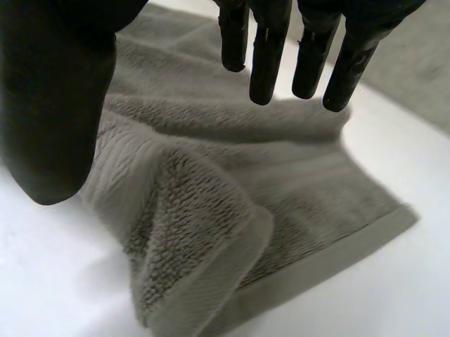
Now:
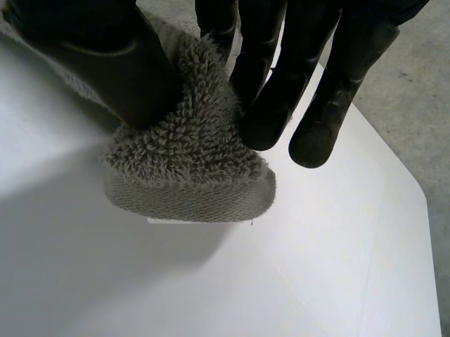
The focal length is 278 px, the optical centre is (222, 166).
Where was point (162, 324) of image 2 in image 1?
out of view
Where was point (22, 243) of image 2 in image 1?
out of view
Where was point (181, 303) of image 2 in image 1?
out of view
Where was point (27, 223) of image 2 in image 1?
out of view
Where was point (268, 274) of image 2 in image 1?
out of view
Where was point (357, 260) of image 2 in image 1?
out of view
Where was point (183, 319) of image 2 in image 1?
out of view
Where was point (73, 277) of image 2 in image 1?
out of view
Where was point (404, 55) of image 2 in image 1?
out of view
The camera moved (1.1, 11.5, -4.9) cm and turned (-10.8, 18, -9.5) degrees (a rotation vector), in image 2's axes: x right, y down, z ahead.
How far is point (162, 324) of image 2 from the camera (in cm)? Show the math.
Same point in image 1: out of view, so can't triangulate
Depth ≈ 13.7 cm
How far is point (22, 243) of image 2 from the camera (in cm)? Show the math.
Same point in image 1: out of view, so can't triangulate
Depth ≈ 11.9 cm
